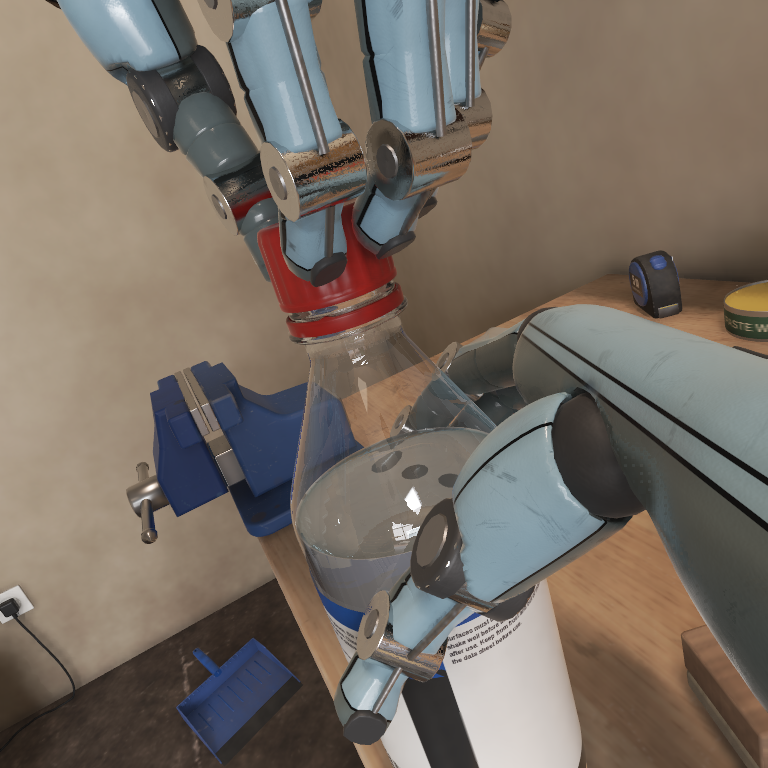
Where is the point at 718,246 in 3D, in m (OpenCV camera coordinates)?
(0.404, -0.166, 0.674)

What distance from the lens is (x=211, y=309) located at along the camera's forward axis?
157.8cm

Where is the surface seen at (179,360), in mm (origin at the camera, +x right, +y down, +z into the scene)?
(-576, -66, 1572)

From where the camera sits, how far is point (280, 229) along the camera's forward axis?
124mm

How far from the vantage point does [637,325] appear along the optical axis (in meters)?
0.113

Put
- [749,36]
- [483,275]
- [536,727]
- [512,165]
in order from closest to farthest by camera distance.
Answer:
[536,727], [749,36], [512,165], [483,275]

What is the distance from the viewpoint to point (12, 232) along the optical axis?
1.345 meters

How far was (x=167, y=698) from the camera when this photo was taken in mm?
1520

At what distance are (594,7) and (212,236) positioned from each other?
44.19 inches

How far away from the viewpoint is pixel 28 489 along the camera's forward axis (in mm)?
1485

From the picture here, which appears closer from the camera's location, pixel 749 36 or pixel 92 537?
pixel 749 36

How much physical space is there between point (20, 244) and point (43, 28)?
0.495 m

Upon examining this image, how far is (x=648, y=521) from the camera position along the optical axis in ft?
1.170

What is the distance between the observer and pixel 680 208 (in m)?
0.697

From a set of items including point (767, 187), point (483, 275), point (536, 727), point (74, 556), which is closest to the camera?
point (536, 727)

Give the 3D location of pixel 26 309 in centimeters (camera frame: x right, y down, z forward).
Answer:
(-89.2, -18.6, 139.2)

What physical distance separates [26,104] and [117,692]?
1565mm

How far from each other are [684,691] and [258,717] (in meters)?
1.380

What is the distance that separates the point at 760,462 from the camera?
0.208 feet

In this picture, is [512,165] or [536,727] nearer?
[536,727]

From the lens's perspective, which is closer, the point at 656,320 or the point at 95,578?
the point at 656,320

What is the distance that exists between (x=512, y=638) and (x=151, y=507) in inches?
15.41

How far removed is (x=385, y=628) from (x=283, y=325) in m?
1.580
